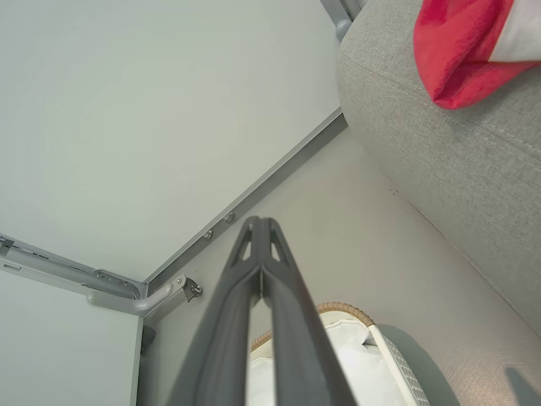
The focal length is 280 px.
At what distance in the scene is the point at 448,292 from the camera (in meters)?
0.449

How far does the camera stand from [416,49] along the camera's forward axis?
0.200m

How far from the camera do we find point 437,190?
268 millimetres

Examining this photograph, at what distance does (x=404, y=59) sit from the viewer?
0.889ft

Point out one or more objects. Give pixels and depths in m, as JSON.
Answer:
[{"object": "seat", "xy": [510, 164], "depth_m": 0.186}]

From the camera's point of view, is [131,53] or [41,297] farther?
[41,297]

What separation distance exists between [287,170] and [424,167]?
2.020 ft

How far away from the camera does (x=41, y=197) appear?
669 mm

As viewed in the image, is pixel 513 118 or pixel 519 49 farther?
pixel 513 118

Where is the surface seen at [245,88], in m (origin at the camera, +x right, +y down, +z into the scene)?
(-0.058, -0.273, 0.652)

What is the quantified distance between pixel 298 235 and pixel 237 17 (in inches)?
20.27

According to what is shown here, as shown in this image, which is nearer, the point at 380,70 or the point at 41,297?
the point at 380,70

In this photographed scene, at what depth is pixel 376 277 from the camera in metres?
0.540

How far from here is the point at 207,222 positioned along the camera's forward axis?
2.879 ft

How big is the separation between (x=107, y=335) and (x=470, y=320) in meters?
0.862

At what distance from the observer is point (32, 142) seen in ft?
1.895

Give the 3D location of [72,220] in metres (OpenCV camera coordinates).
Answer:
(-0.562, 0.049, 0.740)

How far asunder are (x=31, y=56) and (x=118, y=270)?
676 mm
